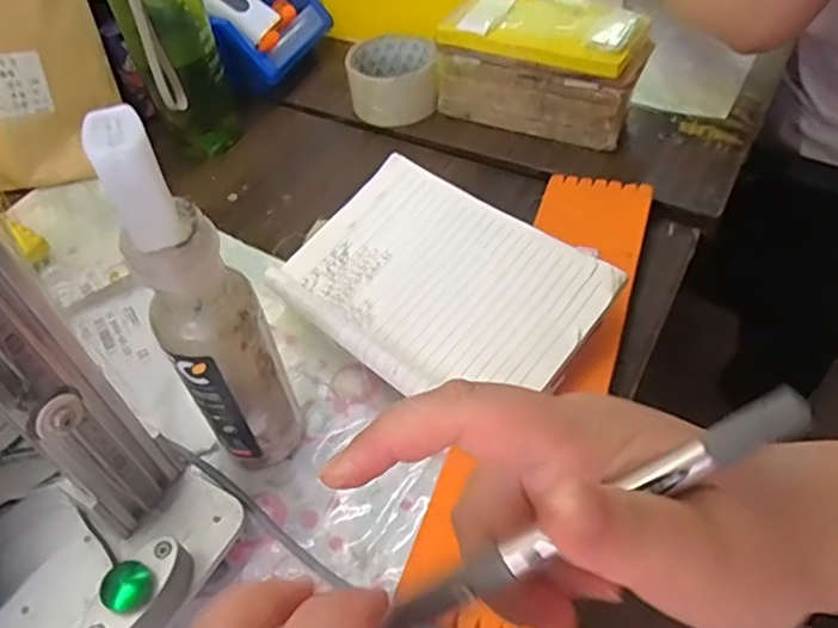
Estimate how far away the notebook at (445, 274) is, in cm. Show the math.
Edge pixels: (317, 231), (569, 361)
Actual span ~ 18.7 cm
Apparent span = sqrt((569 - 317)**2 + (361 - 231)**2) = 284 px
Focal length ~ 670 px
Distance = focal length * actual span / apparent span = 670 * 18.7 / 284 = 44.1 cm
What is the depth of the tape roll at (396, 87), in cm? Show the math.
Edge pixels: (347, 76), (436, 76)
Actual span ~ 8.2 cm
Apparent span = 436 - 347 = 89 px
Distance = focal length * actual span / apparent span = 670 * 8.2 / 89 = 61.7 cm
